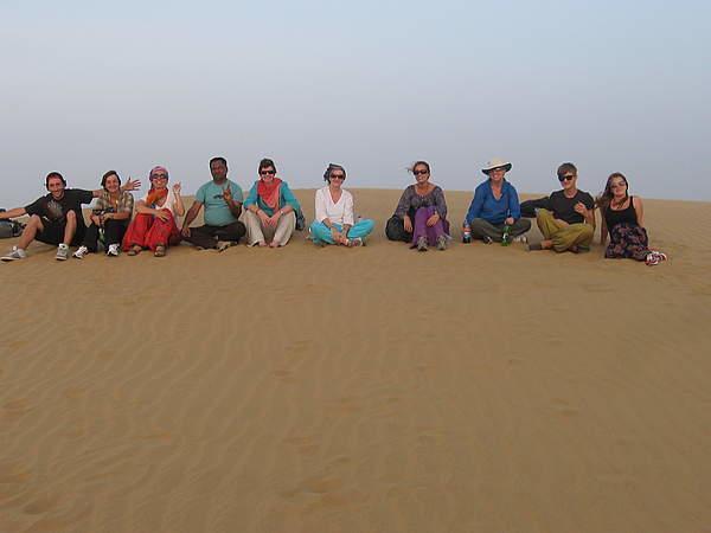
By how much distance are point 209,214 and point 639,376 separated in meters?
6.52

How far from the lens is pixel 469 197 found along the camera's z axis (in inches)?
842

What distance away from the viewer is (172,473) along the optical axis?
3.92 meters

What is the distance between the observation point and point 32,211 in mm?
9438

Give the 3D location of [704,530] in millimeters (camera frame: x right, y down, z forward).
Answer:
(1631, 1232, 3242)

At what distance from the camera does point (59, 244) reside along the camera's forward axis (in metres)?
9.58

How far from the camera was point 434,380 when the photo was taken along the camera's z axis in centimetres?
518

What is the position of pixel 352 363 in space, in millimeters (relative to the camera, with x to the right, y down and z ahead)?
(-24, 779, 5598)

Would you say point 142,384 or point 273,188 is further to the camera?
point 273,188

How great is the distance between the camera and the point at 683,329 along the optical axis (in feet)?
20.4

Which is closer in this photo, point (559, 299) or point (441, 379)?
point (441, 379)

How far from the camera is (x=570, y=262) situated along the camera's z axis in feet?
28.9

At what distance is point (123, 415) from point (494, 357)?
2.87 meters

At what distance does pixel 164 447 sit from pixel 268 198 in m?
5.92

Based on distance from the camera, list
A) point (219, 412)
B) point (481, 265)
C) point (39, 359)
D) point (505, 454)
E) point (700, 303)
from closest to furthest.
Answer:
1. point (505, 454)
2. point (219, 412)
3. point (39, 359)
4. point (700, 303)
5. point (481, 265)

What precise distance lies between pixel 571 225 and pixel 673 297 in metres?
2.18

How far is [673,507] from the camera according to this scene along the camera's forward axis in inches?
135

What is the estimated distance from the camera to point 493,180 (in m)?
9.73

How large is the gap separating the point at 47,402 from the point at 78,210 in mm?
5175

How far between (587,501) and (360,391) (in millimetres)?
1922

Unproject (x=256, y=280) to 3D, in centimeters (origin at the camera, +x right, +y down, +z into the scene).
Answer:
(-116, 16, 811)

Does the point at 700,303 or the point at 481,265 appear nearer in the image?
the point at 700,303

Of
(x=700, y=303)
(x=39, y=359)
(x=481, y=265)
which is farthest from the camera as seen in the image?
(x=481, y=265)
